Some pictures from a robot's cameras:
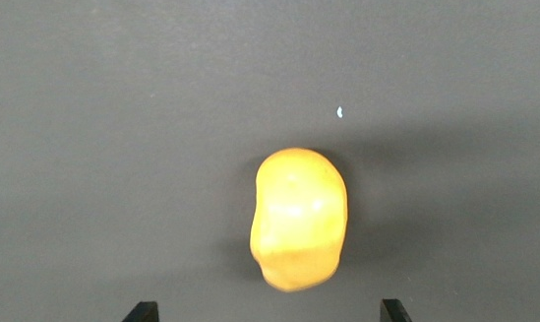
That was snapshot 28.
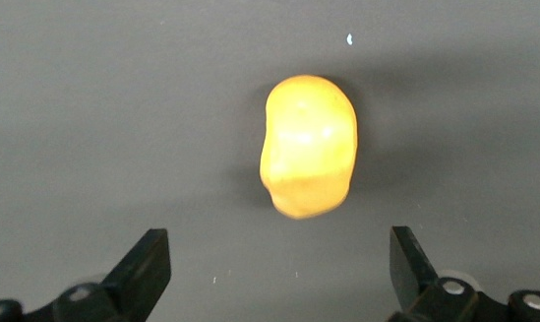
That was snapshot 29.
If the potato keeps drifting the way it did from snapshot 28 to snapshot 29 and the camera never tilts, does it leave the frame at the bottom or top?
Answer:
top
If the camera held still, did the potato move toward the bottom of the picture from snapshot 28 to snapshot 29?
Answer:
no
